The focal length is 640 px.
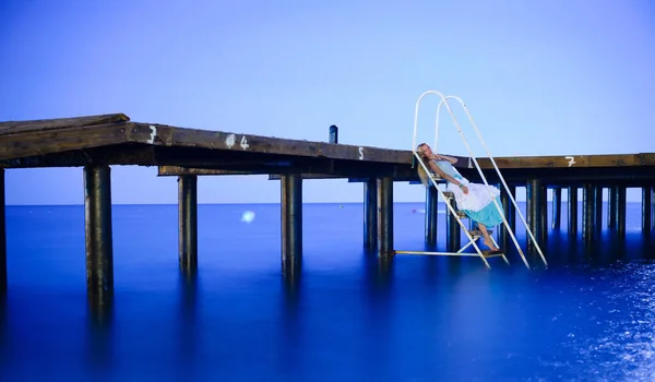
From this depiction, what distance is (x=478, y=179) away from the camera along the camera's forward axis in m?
13.7

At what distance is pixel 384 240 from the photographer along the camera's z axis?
1227 centimetres

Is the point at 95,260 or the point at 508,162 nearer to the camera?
the point at 95,260

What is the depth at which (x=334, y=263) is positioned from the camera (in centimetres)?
1356

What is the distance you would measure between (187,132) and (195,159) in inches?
87.1

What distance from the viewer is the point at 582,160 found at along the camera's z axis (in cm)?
1109

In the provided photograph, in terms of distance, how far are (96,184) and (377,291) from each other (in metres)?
4.21

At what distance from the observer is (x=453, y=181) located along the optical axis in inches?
387

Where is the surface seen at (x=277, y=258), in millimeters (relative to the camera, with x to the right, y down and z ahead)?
(-1182, 1598, 15188)

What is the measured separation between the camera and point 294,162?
9.50 metres

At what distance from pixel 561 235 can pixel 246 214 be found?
4110cm

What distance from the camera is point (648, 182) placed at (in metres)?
18.5

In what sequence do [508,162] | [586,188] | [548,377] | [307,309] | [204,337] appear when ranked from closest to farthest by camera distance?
[548,377], [204,337], [307,309], [508,162], [586,188]

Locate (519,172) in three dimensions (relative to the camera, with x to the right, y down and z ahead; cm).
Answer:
(381, -36, 1270)

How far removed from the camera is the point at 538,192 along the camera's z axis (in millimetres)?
12695

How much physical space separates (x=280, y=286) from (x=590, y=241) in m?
10.4

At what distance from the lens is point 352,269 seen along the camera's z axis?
1241 centimetres

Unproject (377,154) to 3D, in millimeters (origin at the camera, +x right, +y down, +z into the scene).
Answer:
(736, -542, 9461)

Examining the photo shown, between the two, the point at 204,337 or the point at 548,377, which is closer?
the point at 548,377

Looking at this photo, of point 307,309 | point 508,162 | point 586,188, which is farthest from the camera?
point 586,188

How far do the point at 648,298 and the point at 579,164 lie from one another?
3.20 meters

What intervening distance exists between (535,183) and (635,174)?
1875 millimetres

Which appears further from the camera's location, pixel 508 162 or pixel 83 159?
pixel 508 162
